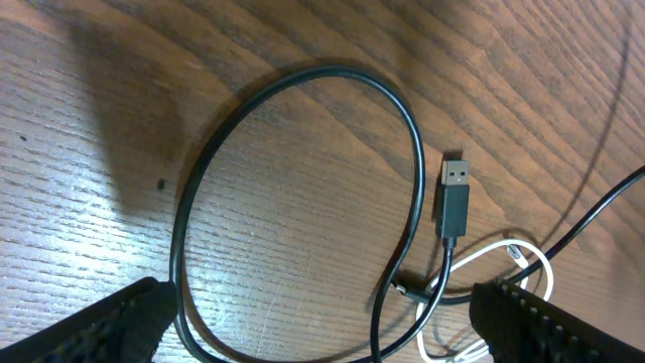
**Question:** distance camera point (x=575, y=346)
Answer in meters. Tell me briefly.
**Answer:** The distance from the camera to point (x=575, y=346) is 0.06 m.

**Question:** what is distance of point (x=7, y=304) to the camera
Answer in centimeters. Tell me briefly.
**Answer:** The distance between the lens and point (x=7, y=304) is 12 cm.

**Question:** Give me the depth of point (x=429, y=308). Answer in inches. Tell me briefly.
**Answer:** Relative to the camera, point (x=429, y=308) sits at a depth of 7 in.

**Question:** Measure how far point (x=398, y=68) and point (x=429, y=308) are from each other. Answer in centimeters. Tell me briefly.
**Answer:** The real-world distance between point (x=398, y=68) and point (x=429, y=308) is approximately 13 cm.

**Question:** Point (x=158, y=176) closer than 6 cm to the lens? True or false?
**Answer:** False

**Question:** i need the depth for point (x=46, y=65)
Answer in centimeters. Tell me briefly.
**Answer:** Point (x=46, y=65) appears at a camera distance of 10 cm.

